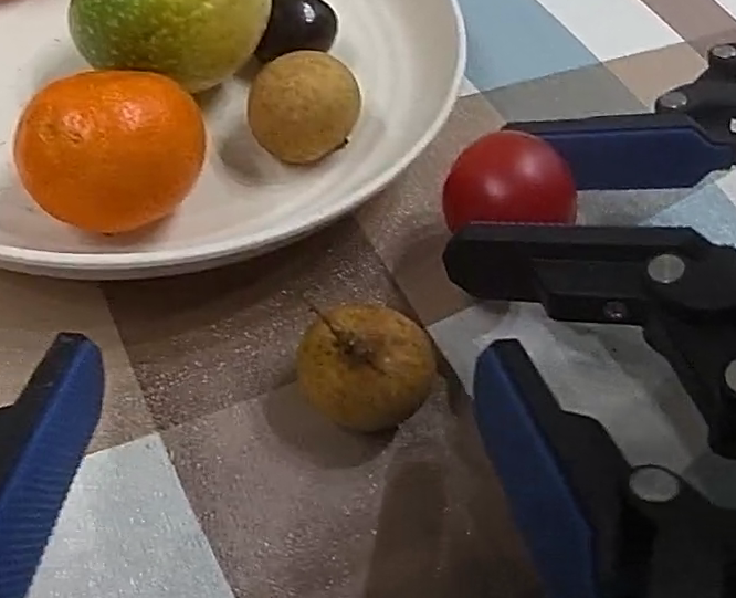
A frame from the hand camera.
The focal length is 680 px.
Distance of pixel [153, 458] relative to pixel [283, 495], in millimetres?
Straight line: 30 mm.
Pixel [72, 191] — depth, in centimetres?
Depth: 14.4 cm.
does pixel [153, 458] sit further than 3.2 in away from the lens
yes
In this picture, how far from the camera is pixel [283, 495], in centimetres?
Depth: 14.9 cm.
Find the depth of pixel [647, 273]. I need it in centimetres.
I'd estimate 15.1 cm.
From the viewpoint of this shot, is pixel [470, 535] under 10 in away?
yes
